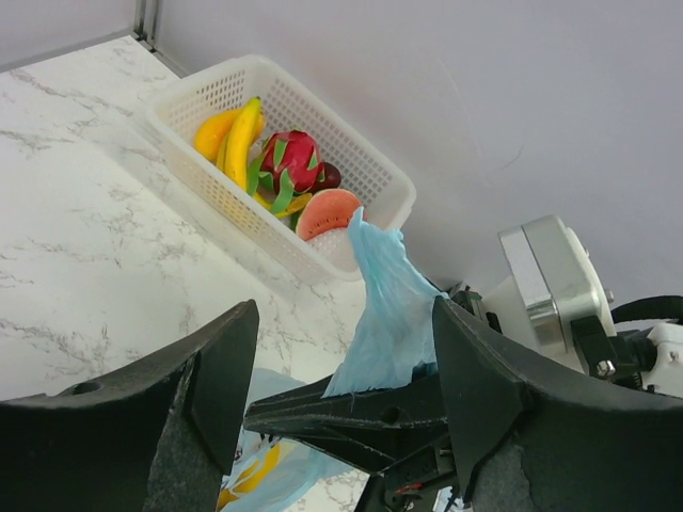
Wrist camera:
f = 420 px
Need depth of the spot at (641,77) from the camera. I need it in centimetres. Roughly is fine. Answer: roughly 46 cm
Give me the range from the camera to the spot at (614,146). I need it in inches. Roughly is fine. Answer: roughly 20 in
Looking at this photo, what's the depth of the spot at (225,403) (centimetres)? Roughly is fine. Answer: roughly 11 cm
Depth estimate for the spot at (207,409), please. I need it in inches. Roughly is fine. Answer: roughly 4 in
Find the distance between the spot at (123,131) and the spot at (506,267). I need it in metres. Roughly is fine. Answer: roughly 0.63 m
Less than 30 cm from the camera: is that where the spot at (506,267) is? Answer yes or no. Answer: no
